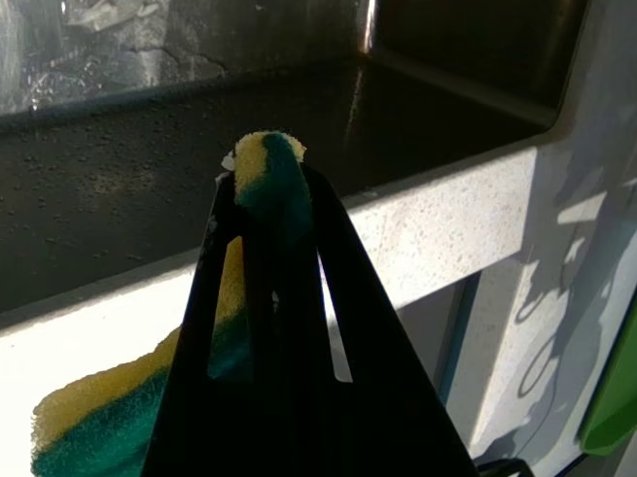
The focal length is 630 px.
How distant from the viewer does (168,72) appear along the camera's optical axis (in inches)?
20.02

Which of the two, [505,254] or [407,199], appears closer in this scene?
[407,199]

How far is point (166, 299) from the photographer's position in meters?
0.323

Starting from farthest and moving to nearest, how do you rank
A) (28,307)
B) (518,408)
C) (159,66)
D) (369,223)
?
(518,408) > (159,66) > (369,223) > (28,307)

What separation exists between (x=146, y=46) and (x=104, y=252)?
9.08 inches

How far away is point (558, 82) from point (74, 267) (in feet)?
1.370

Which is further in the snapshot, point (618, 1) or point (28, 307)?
point (618, 1)

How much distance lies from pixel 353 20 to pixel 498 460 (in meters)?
0.514

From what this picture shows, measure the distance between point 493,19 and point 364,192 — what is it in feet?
0.830

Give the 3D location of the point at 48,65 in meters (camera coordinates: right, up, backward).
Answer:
(-0.198, 0.128, -0.437)

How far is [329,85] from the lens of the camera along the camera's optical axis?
0.581 m

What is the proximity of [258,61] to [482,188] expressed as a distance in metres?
0.229

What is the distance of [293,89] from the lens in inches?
22.30

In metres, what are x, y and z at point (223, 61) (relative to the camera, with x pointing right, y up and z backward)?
(-0.083, 0.155, -0.543)

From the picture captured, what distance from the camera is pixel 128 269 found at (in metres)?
0.317

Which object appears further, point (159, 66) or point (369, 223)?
point (159, 66)

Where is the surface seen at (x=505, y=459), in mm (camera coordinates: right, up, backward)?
(221, -265, -814)

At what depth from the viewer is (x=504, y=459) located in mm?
761

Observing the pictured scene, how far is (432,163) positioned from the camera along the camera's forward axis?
46.2cm

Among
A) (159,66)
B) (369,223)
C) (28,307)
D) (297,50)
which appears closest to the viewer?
(28,307)

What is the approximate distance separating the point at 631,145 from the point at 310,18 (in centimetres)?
33.7

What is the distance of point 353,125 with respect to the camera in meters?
0.513

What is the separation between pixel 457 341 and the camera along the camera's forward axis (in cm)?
69.2
